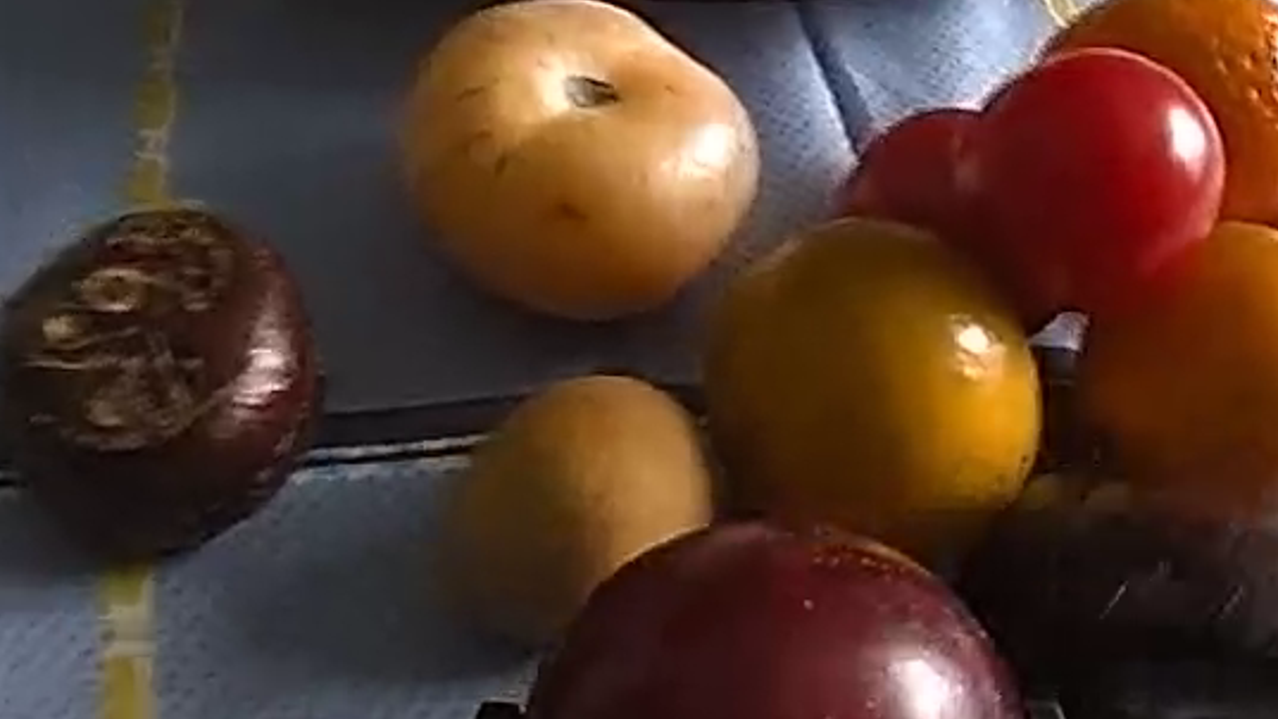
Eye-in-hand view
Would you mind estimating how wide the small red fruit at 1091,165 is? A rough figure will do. Looks like 3 centimetres.
